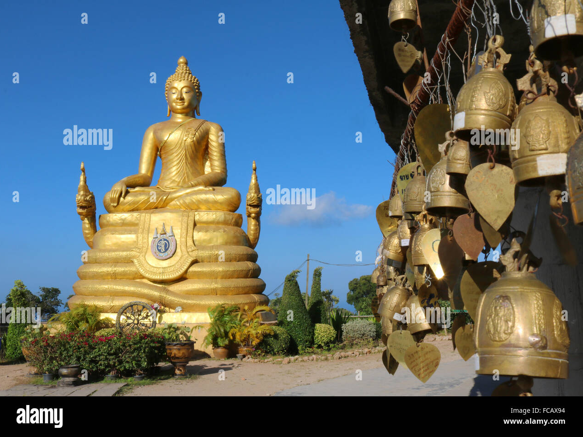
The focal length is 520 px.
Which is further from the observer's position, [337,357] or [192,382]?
[337,357]

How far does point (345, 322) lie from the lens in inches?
689

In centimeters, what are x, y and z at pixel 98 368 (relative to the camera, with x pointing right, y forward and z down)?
(-373, 996, 290)

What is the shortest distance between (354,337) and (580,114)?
14907 millimetres

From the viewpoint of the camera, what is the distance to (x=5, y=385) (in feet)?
32.8

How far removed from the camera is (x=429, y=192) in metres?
2.33

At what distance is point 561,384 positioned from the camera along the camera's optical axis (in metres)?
3.33

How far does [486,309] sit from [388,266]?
7.16 ft

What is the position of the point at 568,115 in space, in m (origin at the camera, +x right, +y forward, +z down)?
(0.86, 1.60, -0.32)

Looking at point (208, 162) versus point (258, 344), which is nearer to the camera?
point (258, 344)

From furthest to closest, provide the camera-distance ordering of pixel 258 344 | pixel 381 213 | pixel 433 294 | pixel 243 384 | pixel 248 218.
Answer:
pixel 248 218, pixel 258 344, pixel 243 384, pixel 381 213, pixel 433 294

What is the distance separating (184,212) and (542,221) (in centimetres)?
1217

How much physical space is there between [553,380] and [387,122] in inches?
163

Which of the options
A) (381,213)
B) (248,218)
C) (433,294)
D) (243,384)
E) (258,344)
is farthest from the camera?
(248,218)

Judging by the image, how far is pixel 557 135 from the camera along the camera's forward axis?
5.13 feet

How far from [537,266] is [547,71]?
2.17 feet

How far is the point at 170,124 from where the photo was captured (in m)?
16.3

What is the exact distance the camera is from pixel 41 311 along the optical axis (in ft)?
73.9

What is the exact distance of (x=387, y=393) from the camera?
699 cm

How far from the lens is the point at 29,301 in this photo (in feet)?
50.9

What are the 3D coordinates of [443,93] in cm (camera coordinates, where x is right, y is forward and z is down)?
(182, 617, -150)

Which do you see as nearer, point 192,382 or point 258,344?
point 192,382

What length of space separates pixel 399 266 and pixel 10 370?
11954 millimetres
